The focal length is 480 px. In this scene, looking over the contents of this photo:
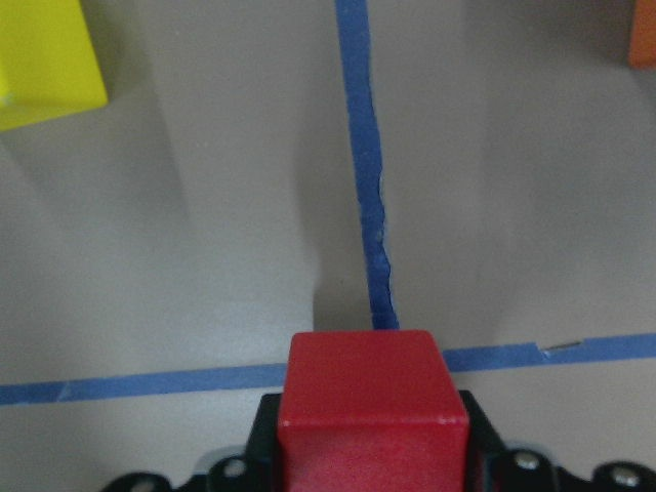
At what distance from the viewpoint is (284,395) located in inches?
5.24

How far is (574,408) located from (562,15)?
140 millimetres

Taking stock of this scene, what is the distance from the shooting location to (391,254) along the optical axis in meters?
0.172

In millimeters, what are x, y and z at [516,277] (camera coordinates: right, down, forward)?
(67, 11, 170)

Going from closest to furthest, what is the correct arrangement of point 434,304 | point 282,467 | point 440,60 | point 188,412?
point 282,467 < point 440,60 < point 434,304 < point 188,412

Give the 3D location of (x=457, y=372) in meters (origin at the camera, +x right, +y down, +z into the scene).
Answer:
(0.049, 0.048, 0.183)

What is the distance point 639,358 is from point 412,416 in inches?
4.16

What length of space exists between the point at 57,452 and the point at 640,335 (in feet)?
0.809

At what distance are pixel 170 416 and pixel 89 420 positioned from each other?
0.038 meters

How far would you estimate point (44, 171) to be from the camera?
174 millimetres

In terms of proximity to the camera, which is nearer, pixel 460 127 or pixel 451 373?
pixel 460 127

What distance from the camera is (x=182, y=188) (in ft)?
0.564

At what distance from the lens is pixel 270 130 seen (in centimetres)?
16.3

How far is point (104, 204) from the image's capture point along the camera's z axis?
6.95 inches

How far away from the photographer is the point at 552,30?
14.6 centimetres

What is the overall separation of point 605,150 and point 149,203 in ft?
0.519

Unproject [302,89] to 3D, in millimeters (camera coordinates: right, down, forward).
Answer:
(-9, -53, 158)

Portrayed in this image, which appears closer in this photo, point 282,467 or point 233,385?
point 282,467

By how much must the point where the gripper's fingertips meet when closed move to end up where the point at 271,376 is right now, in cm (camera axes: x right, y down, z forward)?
(-3.6, -0.6, 3.1)

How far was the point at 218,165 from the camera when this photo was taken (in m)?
0.168

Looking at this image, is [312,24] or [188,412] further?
[188,412]

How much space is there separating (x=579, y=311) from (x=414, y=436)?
0.088 m

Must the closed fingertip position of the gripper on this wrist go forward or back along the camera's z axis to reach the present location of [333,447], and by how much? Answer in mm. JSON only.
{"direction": "back", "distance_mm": 37}

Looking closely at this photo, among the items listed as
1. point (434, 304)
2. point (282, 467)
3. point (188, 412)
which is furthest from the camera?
point (188, 412)

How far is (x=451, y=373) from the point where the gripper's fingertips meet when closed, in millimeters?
43

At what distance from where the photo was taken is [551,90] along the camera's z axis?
15.1cm

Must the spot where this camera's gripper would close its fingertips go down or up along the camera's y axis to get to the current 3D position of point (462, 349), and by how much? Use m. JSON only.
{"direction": "up", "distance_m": 0.019}
